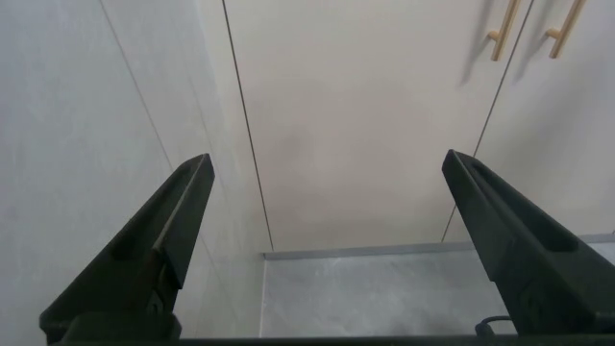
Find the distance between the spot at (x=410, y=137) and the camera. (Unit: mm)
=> about 613 millimetres
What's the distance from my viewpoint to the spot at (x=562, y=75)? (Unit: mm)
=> about 538 millimetres
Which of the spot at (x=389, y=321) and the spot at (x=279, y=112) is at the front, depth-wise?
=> the spot at (x=279, y=112)
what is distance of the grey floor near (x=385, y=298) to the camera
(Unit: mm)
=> about 772 millimetres
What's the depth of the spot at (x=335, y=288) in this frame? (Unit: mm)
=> about 792 millimetres
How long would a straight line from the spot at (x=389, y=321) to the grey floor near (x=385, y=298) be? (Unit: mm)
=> about 56 millimetres
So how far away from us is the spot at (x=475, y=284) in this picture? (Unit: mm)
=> about 797 millimetres
